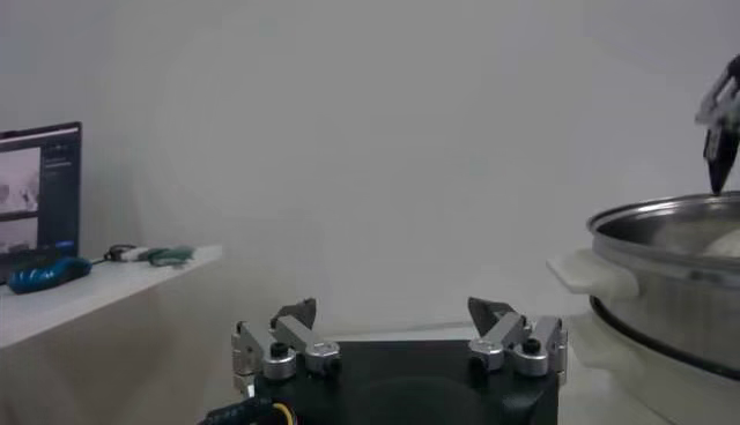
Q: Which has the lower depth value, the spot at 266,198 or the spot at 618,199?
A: The spot at 618,199
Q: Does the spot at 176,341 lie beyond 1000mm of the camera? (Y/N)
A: N
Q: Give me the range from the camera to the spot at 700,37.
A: Approx. 579mm
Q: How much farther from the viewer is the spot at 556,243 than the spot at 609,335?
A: Approx. 349mm
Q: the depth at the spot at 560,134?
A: Approx. 630mm
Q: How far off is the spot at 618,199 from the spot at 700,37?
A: Approx. 266mm
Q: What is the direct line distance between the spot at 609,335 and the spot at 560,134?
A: Approx. 419mm
